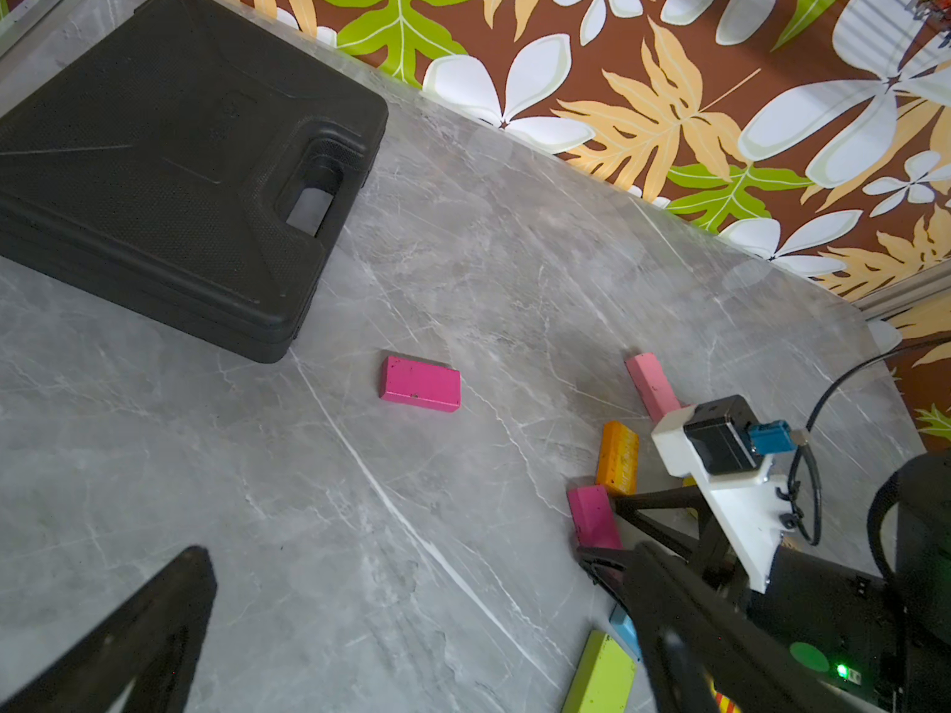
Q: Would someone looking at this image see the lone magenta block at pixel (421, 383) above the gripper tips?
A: yes
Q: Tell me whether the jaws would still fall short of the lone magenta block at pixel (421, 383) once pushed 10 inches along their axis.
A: no
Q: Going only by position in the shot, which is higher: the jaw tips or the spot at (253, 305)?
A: the spot at (253, 305)
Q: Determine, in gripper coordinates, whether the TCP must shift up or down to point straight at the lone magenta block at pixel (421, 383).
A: down
